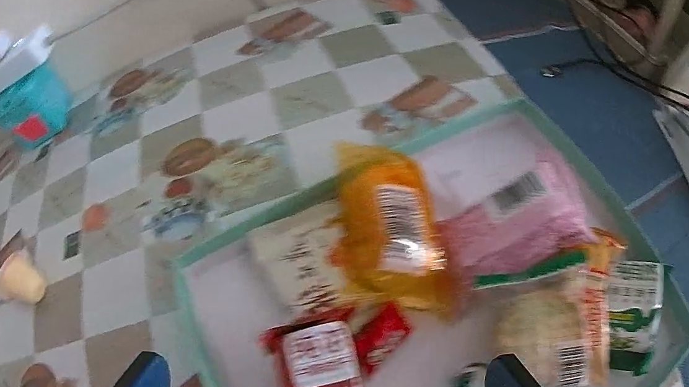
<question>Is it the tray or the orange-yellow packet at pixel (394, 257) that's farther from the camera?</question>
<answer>Comparing how far the tray and the orange-yellow packet at pixel (394, 257) are from the camera, the farther is the tray.</answer>
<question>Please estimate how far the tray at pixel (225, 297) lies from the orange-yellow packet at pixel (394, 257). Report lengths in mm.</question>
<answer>The distance of the tray at pixel (225, 297) from the orange-yellow packet at pixel (394, 257) is about 119 mm.</answer>
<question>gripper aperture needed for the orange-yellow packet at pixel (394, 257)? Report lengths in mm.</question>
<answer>The span of the orange-yellow packet at pixel (394, 257) from edge to edge is 52 mm.</answer>
